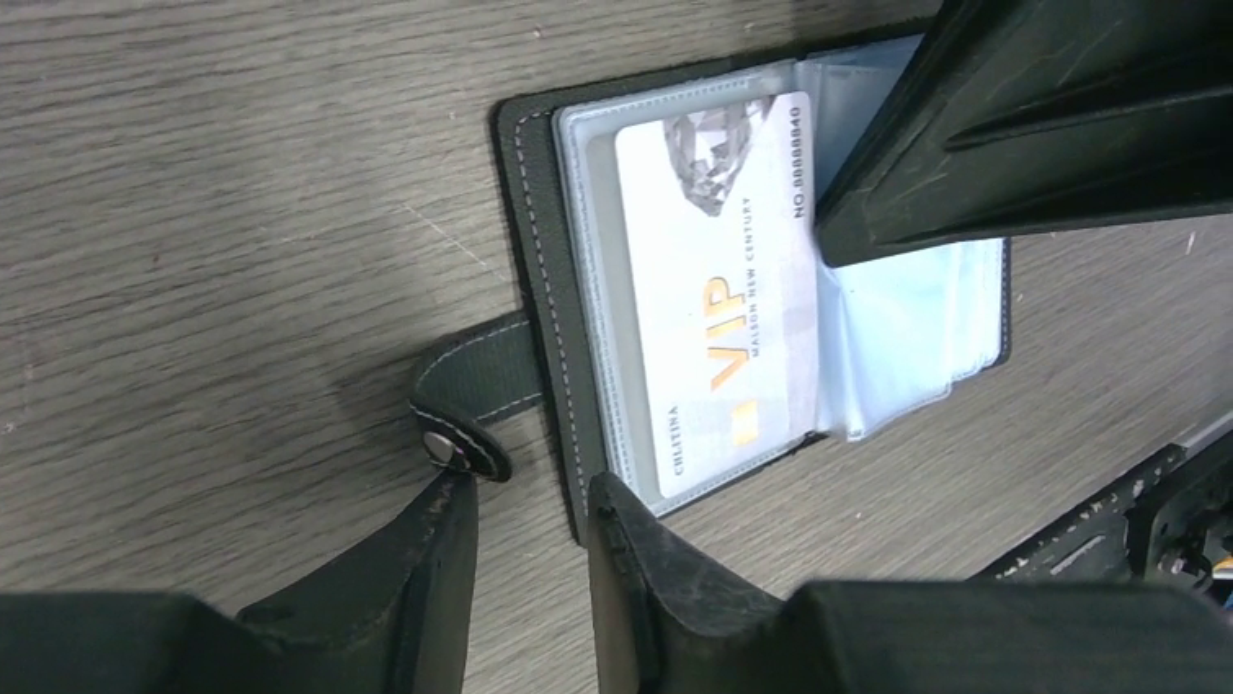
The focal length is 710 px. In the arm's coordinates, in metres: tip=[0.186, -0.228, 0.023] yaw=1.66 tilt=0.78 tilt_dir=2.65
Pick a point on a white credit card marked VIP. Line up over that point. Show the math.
White credit card marked VIP: at (716, 164)
Spot straight below the gripper: (513, 470)
Error right in the image ~ 0.045 m
Error up in the image ~ 0.065 m
Image right, in the arm's axes = (cos(yaw), sin(yaw)) = (cos(1.66), sin(1.66)) = (-0.089, 0.996)
Image up, in the arm's axes = (-sin(yaw), cos(yaw)) = (-0.996, -0.089)
Move = error right * image right + error up * image up = 0.045 * (-0.089, 0.996) + 0.065 * (-0.996, -0.089) = (-0.069, 0.039) m
New position = tip + move = (0.186, -0.228) + (-0.069, 0.039) = (0.117, -0.189) m
Distance to move = sqrt((-0.069)**2 + 0.039**2) = 0.079 m
Already lined up (within 0.02 m)? 0.079 >= 0.02, so no
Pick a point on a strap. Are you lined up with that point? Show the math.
Strap: at (476, 384)
Spot straight below the gripper: (513, 470)
Error right in the image ~ -0.008 m
Error up in the image ~ 0.020 m
Image right, in the arm's axes = (cos(yaw), sin(yaw)) = (cos(1.66), sin(1.66)) = (-0.089, 0.996)
Image up, in the arm's axes = (-sin(yaw), cos(yaw)) = (-0.996, -0.089)
Move = error right * image right + error up * image up = -0.008 * (-0.089, 0.996) + 0.020 * (-0.996, -0.089) = (-0.019, -0.010) m
New position = tip + move = (0.186, -0.228) + (-0.019, -0.010) = (0.167, -0.238) m
Distance to move = sqrt((-0.019)**2 + (-0.010)**2) = 0.021 m
Lined up (within 0.02 m)? 0.021 >= 0.02, so no
